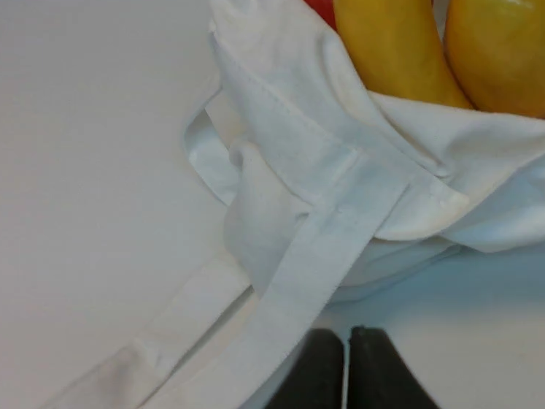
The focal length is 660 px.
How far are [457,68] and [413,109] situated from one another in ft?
0.170

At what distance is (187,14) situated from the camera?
1.830 feet

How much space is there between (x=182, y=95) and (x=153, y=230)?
0.446 feet

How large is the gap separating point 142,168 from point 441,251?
18.8cm

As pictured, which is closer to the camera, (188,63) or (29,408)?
(29,408)

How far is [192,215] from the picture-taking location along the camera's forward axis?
0.368 meters

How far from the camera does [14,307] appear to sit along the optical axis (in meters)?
0.325

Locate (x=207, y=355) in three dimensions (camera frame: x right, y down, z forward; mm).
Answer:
(-29, 67, 297)

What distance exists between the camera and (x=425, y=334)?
0.960ft

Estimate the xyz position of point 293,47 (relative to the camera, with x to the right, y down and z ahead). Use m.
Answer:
(0.008, -0.060, 0.251)

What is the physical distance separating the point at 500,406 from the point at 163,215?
20.1cm

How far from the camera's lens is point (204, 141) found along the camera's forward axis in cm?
39.7

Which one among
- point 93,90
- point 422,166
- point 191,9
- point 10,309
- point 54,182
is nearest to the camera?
point 422,166

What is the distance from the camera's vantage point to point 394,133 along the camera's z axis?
0.243 metres

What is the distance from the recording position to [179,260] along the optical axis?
342mm

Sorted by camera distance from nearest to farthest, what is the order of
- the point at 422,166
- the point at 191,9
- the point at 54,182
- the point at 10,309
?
the point at 422,166 < the point at 10,309 < the point at 54,182 < the point at 191,9

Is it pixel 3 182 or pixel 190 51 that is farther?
pixel 190 51

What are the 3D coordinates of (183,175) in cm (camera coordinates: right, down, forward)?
(-5.2, -1.7, 39.5)

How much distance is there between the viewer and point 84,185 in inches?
15.45

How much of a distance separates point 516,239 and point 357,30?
4.23 inches

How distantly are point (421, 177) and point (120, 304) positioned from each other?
0.523 ft

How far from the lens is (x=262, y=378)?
27.6 centimetres

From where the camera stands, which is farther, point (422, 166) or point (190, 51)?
point (190, 51)
